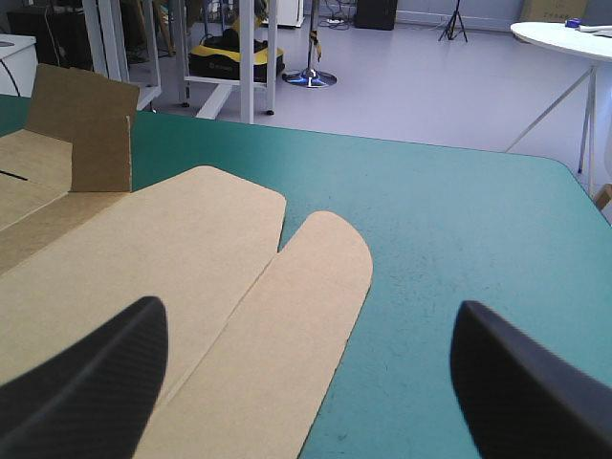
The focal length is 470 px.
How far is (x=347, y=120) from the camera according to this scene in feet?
8.825

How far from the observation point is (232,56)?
9.112 ft

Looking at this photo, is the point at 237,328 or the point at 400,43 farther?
the point at 400,43

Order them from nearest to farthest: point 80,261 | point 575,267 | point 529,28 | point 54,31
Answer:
point 80,261
point 575,267
point 529,28
point 54,31

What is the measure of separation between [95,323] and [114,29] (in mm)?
1750

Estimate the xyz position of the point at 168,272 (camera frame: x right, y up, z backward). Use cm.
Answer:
(-12.8, -6.1, -44.7)

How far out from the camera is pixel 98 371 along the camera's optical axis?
86 millimetres

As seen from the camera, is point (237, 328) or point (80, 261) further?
point (80, 261)

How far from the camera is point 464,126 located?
2.743m

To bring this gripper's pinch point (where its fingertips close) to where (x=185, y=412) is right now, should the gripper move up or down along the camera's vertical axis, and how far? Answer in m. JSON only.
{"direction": "down", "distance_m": 0.108}

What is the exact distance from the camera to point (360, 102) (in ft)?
9.780

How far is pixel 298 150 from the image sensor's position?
0.713m

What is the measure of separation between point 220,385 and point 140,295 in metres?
0.121

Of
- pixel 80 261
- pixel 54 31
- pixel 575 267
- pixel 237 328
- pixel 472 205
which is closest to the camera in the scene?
pixel 237 328

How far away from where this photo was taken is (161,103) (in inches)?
109.72

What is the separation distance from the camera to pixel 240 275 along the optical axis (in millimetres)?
451

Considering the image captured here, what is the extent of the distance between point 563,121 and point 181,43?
2326 millimetres

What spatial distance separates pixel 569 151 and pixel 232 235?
2523 mm

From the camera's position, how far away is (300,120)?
2.648 metres

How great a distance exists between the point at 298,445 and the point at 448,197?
1.322 feet

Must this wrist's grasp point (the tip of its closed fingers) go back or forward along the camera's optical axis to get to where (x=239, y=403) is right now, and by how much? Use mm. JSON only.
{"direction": "forward", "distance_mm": 212}

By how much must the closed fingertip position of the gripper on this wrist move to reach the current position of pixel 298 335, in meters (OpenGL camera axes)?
(-0.006, -0.074, -0.271)

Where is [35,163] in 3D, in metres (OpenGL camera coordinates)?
(-0.347, 0.057, -0.615)

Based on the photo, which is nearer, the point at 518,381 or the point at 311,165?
the point at 518,381

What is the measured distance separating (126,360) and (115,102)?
627 mm

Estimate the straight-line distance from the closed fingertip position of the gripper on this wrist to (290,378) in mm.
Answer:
253

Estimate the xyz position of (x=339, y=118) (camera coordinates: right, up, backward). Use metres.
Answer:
(0.203, 0.514, -2.725)
